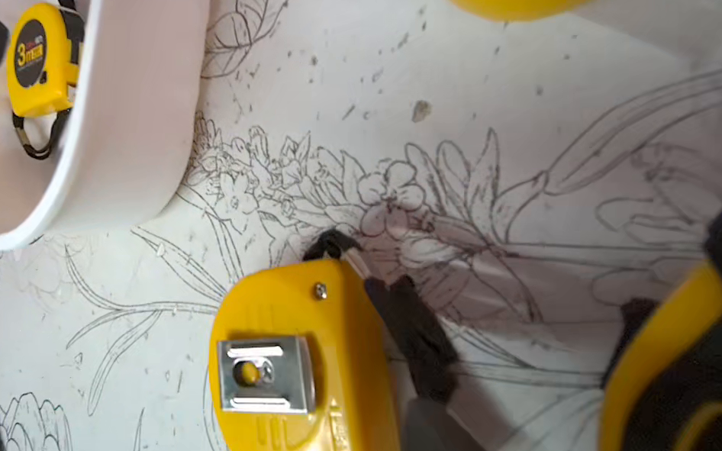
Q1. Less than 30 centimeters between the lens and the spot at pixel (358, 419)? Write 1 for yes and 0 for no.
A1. 1

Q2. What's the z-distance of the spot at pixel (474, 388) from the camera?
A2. Estimated at 15.5 centimeters.

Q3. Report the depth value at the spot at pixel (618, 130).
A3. Maybe 14.4 centimeters.

